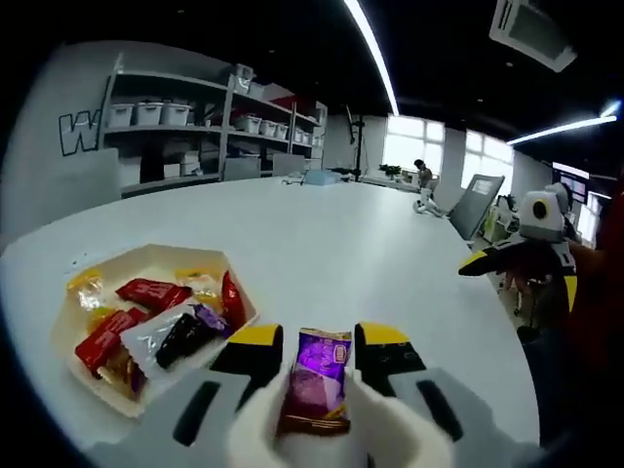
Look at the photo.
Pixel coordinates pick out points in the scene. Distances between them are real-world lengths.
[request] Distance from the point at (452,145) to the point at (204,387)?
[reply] ~6159 millimeters
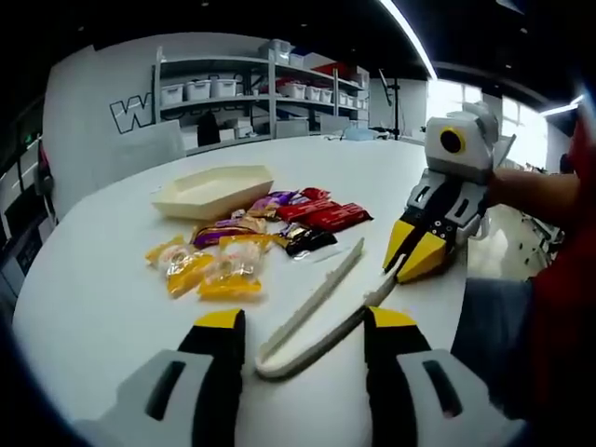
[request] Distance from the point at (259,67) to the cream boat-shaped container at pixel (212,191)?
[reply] ~2873 millimeters
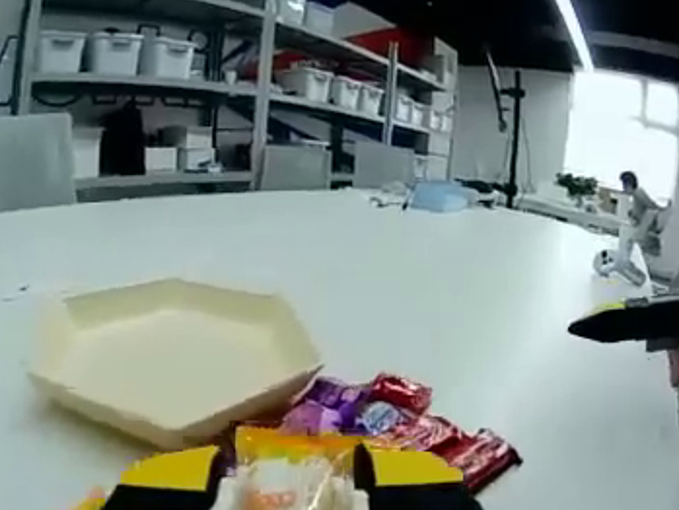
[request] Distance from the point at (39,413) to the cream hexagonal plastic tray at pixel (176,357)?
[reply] ~117 millimeters
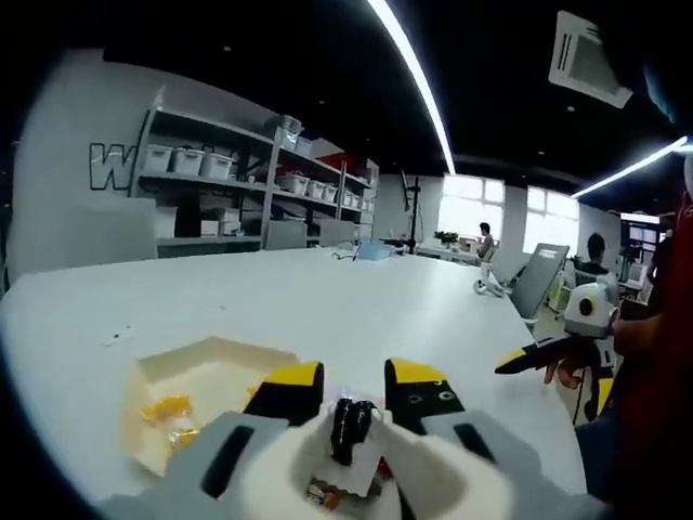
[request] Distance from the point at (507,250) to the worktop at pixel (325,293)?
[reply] ~5479 millimeters
